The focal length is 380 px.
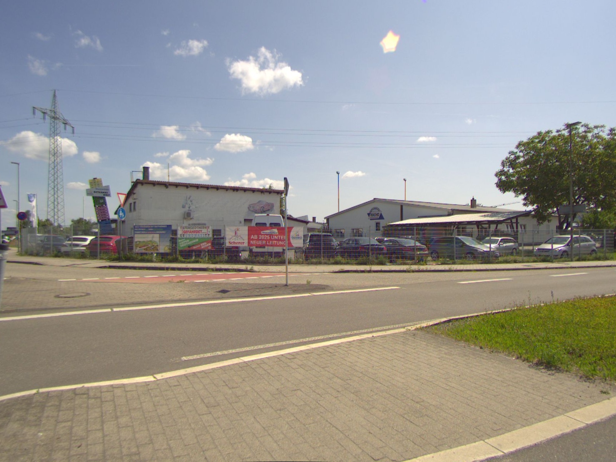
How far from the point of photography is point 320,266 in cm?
1773

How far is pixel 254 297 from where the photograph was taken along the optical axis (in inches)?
337

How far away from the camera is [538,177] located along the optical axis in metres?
34.4

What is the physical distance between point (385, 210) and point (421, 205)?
17.3 ft

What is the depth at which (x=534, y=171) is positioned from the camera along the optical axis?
111 feet

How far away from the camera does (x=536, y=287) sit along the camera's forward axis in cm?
1136

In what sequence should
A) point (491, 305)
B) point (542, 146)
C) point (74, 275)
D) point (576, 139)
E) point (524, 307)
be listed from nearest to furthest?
point (524, 307) → point (491, 305) → point (74, 275) → point (576, 139) → point (542, 146)

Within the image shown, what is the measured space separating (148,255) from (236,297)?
12884mm

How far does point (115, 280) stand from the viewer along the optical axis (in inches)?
424

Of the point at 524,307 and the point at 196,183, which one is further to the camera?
the point at 196,183

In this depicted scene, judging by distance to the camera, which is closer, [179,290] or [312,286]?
[179,290]

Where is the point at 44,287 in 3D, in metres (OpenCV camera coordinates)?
(-6.74, 1.38, 9.36)

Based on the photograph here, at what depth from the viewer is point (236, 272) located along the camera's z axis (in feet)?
47.3

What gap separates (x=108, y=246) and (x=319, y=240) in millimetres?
12252

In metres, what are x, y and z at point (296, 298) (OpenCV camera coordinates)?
(-0.27, 1.45, 8.36)

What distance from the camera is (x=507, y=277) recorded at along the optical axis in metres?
13.9

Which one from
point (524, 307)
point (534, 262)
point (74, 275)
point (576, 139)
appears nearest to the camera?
point (524, 307)

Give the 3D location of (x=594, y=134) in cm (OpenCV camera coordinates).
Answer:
(2507, -809, 3467)

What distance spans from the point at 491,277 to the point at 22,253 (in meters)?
26.6

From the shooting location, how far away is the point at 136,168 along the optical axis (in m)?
30.9

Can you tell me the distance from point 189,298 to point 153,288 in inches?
59.6

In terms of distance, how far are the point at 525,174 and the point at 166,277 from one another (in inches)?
1398

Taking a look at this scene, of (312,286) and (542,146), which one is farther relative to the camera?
(542,146)
